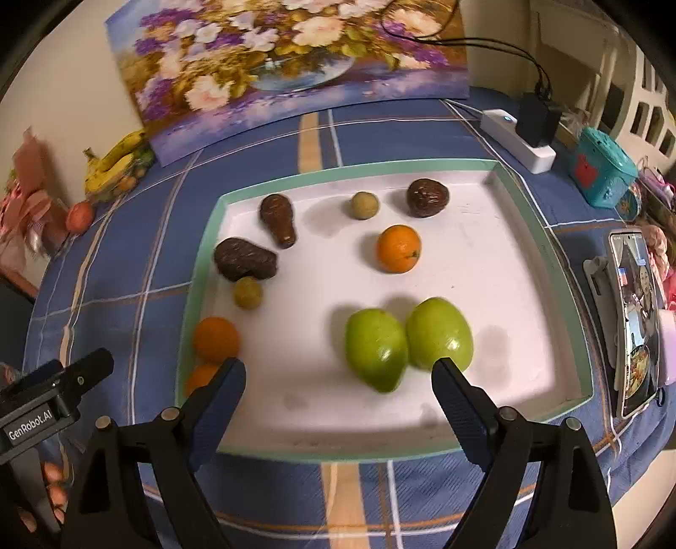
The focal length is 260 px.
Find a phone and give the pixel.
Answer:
(636, 321)

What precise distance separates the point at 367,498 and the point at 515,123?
43.0 centimetres

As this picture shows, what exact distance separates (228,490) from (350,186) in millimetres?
280

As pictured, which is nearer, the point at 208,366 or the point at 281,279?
the point at 208,366

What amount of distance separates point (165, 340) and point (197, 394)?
16.8cm

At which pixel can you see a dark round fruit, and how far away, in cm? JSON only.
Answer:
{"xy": [428, 197], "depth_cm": 18.9}

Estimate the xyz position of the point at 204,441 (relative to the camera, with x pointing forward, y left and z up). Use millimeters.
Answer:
(66, 43, -50)

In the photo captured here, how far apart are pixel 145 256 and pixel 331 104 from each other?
13.89 inches

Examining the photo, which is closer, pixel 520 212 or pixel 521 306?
pixel 521 306

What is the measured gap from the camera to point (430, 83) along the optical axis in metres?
0.30

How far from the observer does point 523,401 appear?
0.434 feet

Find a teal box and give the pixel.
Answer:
(600, 169)

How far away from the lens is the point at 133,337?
0.694 feet

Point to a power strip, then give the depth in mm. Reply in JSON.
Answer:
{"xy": [518, 139], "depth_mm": 219}

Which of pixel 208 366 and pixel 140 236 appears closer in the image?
pixel 208 366

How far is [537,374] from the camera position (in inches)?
5.40

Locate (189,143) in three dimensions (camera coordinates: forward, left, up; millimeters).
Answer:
(354, 262, 261)

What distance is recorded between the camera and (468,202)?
0.696 ft

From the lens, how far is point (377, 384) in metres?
0.14

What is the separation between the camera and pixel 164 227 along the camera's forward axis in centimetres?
27.7

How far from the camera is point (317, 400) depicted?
0.16 metres
